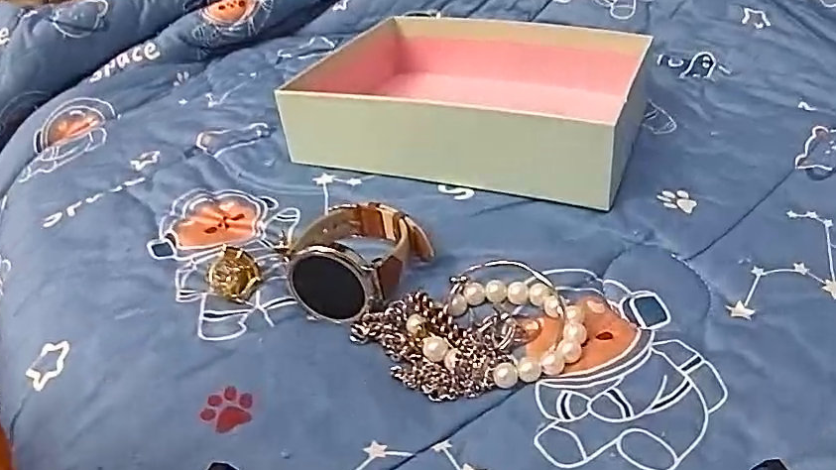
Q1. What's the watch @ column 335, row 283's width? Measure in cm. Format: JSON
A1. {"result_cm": 6.3}

